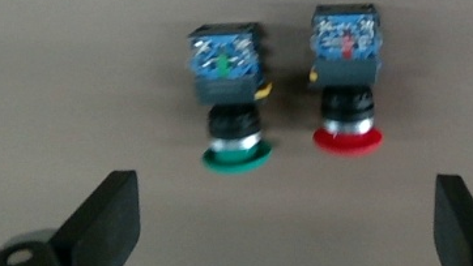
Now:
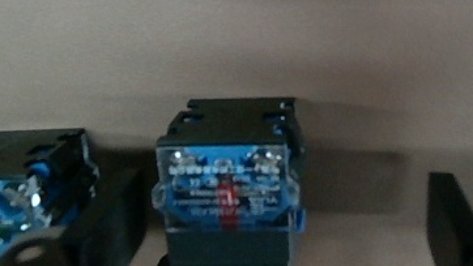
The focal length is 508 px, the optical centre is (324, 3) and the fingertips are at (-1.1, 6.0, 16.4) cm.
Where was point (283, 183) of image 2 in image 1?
[375, 32]
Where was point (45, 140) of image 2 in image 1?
[242, 24]
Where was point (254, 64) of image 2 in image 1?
out of view
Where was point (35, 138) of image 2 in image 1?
[237, 24]
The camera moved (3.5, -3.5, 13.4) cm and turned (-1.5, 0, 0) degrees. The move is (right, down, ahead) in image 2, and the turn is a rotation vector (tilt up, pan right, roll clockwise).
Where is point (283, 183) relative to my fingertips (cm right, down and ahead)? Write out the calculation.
In image 1: (375, 32)
Lens distortion: small
Corrected for the turn = (375, 32) rotated by (1.5, 0, 0) degrees = (375, 19)
Parallax in y = 19 - 183 = -164 px
Pixels from centre = 19 - 3 = 16 px
Depth = (focal length · move down - pixels from centre · move ahead) / parallax = (508 · (-3.5) - 16 · 13.4) / (-164) = (-1778 - 214.4) / (-164) = -1992.4 / (-164) = 12.1 cm
Right of the camera = (x - centre x) · depth / focal length = (283 - 324) · 12.1 / 508 = -1.0 cm
Down from the camera = (y - centre y) · depth / focal length = (183 - 3) · 12.1 / 508 = 4.3 cm
Offset = (right, down, depth) - fingertips = (-1.0, 4.3, 12.1) - (-1.1, 6.0, 16.4) = (0.1, -1.7, -4.3) cm
Between the fingers? no
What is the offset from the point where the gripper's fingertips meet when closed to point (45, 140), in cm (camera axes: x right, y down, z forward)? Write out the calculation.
In image 1: (242, 24)
Lens distortion: small
Corrected for the turn = (242, 24) rotated by (1.5, 0, 0) degrees = (242, 11)
Parallax in x = 242 - 45 = 197 px
Pixels from centre = 242 - 324 = -82 px
Depth = (focal length · move right - pixels from centre · move ahead) / parallax = (508 · 3.5 - (-82) · 13.4) / 197 = (1778 - (-1098.8)) / 197 = 2876.8 / 197 = 14.6 cm
Right of the camera = (x - centre x) · depth / focal length = (45 - 324) · 14.6 / 508 = -8.0 cm
Down from the camera = (y - centre y) · depth / focal length = (140 - 3) · 14.6 / 508 = 3.9 cm
Offset = (right, down, depth) - fingertips = (-8.0, 3.9, 14.6) - (-1.1, 6.0, 16.4) = (-6.9, -2.1, -1.8) cm
Between the fingers? no
